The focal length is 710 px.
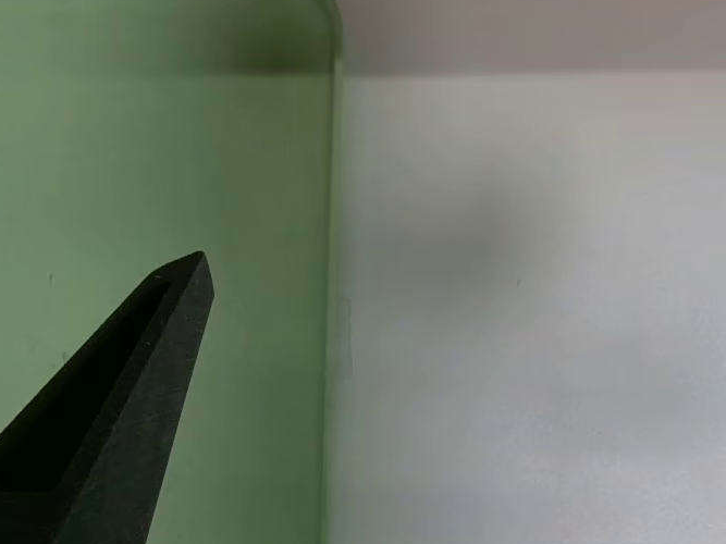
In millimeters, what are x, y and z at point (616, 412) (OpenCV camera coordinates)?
(93, 52, 250)

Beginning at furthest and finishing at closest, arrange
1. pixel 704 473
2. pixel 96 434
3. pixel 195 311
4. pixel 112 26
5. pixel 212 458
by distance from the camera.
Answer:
pixel 112 26
pixel 212 458
pixel 704 473
pixel 195 311
pixel 96 434

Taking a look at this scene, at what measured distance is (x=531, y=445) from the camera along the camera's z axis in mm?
254

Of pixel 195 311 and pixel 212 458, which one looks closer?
pixel 195 311

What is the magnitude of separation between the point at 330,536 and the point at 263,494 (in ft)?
0.097

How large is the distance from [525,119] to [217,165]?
120 millimetres

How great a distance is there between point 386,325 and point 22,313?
14.5cm

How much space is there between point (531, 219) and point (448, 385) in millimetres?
70

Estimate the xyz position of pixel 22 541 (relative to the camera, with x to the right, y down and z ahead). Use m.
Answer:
(-0.033, 0.027, 0.070)

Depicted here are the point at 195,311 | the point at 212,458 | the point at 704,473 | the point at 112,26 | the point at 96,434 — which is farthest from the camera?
the point at 112,26

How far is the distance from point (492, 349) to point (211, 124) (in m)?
0.140

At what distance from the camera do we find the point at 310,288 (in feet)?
0.891

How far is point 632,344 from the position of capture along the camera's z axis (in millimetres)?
252

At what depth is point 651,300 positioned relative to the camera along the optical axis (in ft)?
0.829

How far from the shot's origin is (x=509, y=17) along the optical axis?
0.896 feet

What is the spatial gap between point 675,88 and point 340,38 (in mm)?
128

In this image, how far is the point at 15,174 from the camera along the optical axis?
29.5cm

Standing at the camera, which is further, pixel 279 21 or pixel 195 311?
pixel 279 21

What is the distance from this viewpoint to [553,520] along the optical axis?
0.818ft

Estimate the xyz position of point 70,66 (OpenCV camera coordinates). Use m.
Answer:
(-0.117, -0.082, 0.297)

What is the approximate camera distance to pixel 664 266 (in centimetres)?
25.3

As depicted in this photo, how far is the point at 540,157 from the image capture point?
26.5cm

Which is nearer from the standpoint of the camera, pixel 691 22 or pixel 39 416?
pixel 39 416
